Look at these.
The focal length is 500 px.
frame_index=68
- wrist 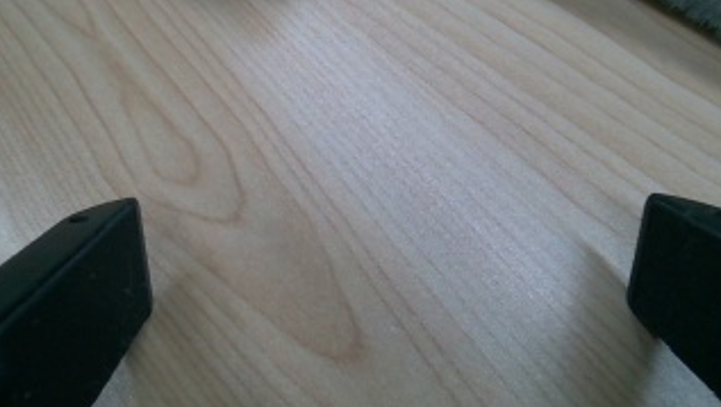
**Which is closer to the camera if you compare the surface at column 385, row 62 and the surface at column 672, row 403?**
the surface at column 672, row 403

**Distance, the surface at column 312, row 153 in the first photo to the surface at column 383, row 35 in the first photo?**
3.9 centimeters

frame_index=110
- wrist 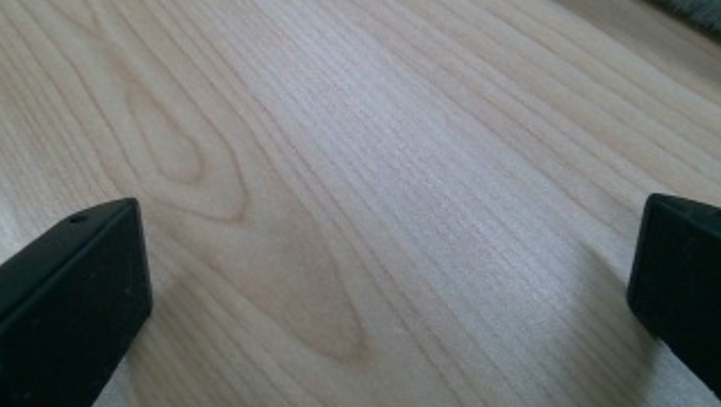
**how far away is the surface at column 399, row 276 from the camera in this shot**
10.0 centimeters

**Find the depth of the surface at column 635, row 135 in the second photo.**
11.5 centimeters

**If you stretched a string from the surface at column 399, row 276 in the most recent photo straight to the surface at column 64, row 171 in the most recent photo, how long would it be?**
7.6 centimeters

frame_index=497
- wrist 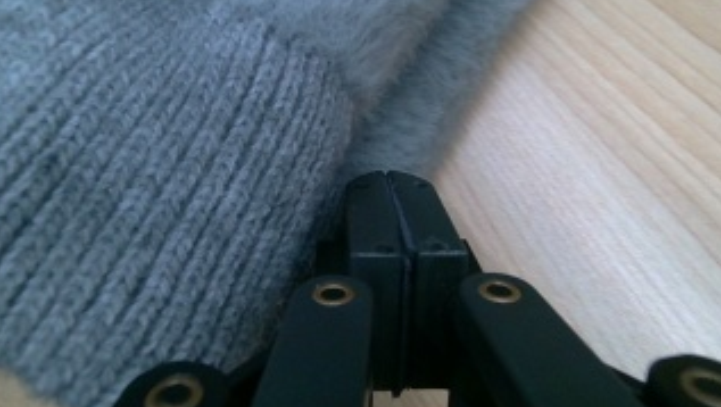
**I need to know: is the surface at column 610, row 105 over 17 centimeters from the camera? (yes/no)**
no

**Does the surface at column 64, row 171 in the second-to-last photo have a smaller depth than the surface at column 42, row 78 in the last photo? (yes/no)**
no

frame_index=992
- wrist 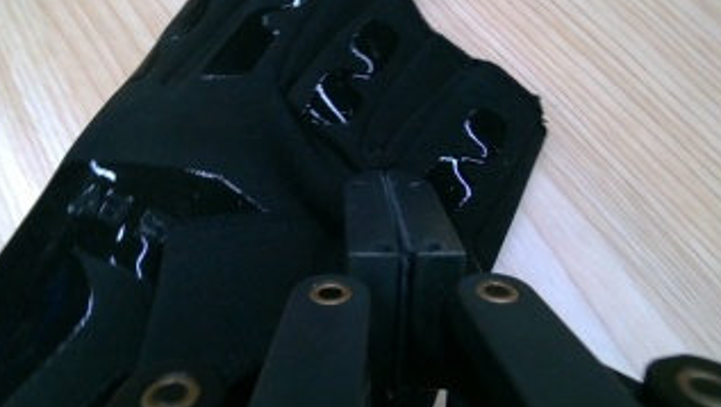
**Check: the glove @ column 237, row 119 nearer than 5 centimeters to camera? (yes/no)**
no

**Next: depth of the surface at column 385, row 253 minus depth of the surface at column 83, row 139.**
-2.5 centimeters

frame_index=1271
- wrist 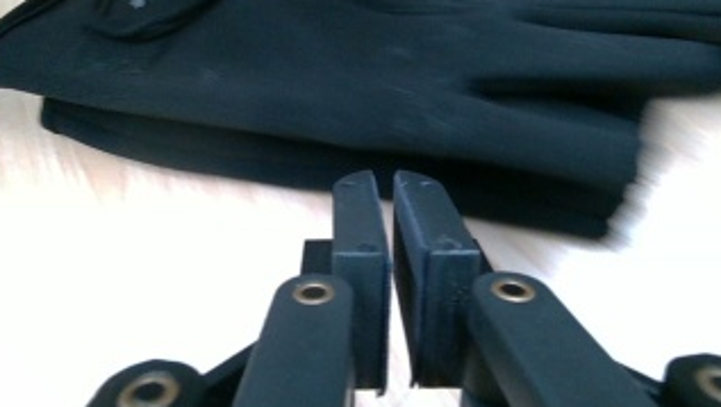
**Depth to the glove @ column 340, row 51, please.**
13.3 centimeters

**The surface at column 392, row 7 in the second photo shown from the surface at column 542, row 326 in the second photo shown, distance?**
8.6 centimeters

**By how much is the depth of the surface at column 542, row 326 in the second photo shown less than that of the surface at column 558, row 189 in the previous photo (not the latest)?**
2.8 centimeters

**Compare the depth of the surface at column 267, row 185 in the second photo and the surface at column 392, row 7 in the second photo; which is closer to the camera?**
the surface at column 267, row 185 in the second photo

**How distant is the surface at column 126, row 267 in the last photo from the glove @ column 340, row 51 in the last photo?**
8.5 centimeters

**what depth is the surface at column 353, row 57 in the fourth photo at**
11.6 centimeters

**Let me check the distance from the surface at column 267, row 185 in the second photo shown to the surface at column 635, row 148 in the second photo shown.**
8.3 centimeters

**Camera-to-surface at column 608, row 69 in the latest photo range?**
12.5 centimeters

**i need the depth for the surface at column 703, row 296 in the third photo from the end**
11.8 centimeters

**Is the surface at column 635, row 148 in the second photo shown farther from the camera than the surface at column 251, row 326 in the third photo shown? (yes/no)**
yes

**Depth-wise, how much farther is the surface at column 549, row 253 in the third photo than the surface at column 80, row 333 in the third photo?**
5.1 centimeters

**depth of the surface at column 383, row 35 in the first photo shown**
12.5 centimeters

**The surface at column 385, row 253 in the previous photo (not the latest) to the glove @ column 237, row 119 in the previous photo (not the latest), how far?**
4.8 centimeters

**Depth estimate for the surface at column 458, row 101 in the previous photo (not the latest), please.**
11.2 centimeters

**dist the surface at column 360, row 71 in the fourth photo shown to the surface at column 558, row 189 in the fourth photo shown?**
5.7 centimeters

